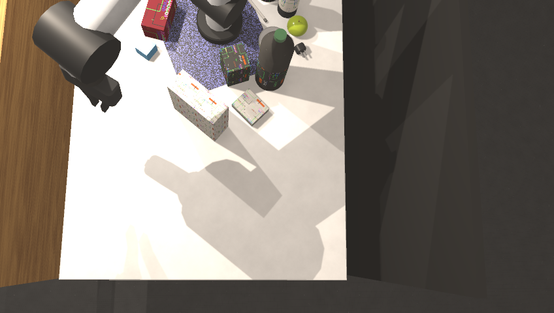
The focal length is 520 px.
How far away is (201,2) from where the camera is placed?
4.575 feet

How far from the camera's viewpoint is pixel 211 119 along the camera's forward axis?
4.284 ft

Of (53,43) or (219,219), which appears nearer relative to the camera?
(53,43)

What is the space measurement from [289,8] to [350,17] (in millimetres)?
678

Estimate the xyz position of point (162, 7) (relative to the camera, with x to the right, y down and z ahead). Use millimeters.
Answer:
(-323, -423, 1481)

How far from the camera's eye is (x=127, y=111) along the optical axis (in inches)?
58.99

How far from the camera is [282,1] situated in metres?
1.52

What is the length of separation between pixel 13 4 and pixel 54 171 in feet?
1.77

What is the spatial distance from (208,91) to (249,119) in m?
0.21

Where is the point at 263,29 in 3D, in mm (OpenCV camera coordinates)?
(-40, -377, 1551)

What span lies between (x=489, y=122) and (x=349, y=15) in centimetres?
97.0

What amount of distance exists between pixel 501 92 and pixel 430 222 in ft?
5.41

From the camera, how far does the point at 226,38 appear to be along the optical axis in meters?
1.53

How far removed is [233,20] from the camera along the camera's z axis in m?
1.46

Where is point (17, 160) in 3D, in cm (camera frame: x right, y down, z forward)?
(-65.7, 0.9, 132.2)

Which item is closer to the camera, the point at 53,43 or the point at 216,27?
the point at 53,43

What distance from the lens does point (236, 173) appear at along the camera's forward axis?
1.50 m

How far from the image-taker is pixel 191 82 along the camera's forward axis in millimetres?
1318

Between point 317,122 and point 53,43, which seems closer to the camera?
point 53,43

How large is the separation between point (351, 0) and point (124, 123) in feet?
3.70

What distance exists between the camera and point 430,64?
128.1 centimetres
